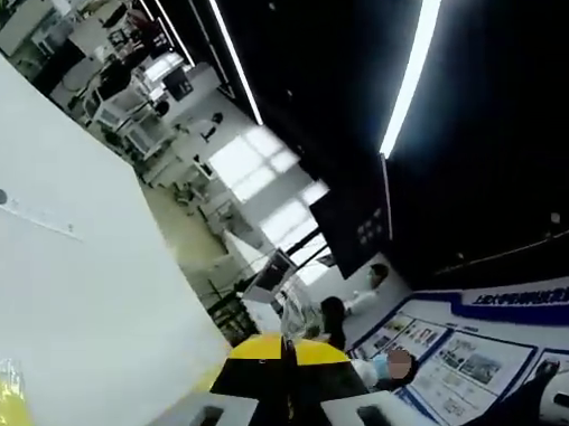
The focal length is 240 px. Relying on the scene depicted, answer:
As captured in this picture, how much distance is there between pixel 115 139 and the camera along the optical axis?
8.873 feet

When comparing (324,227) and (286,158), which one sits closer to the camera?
(324,227)

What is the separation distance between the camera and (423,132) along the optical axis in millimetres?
2014

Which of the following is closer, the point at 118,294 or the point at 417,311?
the point at 118,294

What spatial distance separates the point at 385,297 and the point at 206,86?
6688mm

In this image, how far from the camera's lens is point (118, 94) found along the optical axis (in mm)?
1709

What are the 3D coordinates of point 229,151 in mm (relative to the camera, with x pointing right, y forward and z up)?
(-1317, 5422, 1473)

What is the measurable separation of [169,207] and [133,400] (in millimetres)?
3695

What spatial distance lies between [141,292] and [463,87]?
7.559ft

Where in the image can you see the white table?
(59, 292)

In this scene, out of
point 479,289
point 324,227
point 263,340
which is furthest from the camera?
point 479,289

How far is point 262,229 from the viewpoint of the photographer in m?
4.843

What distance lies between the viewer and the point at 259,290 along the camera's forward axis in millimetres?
937

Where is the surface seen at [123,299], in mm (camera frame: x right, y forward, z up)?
(-365, 420, -189)

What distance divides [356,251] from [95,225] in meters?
1.008

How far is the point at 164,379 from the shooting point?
34.1 centimetres

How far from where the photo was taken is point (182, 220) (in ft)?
12.028

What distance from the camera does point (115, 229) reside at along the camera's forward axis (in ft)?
1.870
